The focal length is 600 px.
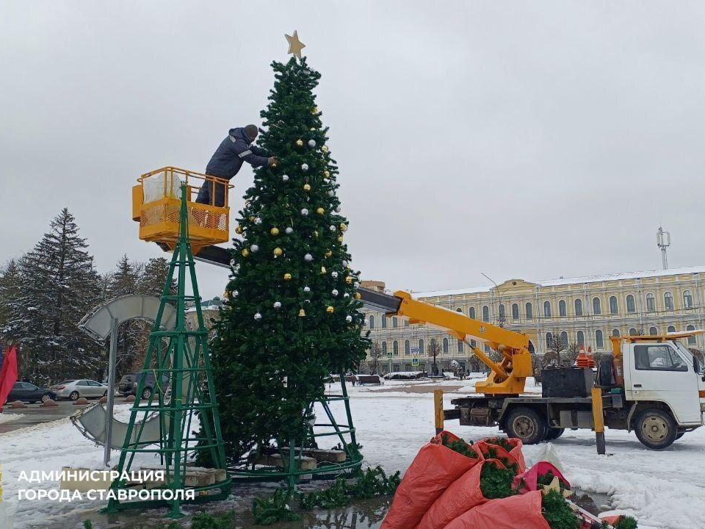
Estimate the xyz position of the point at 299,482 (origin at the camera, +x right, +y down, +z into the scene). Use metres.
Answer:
(-0.82, 3.42, 9.53)

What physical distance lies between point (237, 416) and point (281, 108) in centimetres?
482

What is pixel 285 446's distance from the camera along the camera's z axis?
30.2 ft

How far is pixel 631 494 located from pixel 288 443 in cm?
476

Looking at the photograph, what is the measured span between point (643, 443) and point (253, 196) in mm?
9724

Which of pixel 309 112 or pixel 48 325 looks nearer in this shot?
pixel 309 112

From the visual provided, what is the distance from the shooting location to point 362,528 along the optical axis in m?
6.78

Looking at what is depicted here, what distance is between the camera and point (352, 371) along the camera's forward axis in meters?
9.33

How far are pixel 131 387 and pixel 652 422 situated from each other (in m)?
34.6

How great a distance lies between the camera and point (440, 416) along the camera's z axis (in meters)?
13.9

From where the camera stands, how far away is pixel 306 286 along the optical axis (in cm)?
887

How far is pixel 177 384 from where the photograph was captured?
26.8 feet

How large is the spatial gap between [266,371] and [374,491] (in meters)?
2.24

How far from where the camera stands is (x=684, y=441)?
1360 cm

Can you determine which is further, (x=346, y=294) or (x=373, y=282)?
(x=373, y=282)

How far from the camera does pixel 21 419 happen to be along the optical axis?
2549 centimetres

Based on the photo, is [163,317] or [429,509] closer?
[429,509]

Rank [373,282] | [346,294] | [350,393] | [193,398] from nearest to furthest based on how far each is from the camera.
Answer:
1. [193,398]
2. [346,294]
3. [350,393]
4. [373,282]

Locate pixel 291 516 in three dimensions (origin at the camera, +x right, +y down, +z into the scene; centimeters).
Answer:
(-72, 300, 722)

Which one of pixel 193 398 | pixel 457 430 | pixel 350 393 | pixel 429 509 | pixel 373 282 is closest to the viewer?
pixel 429 509

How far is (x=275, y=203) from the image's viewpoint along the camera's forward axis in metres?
9.24

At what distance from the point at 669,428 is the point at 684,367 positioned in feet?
4.36

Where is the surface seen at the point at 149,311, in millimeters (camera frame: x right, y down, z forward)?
(-3372, 789, 10280)
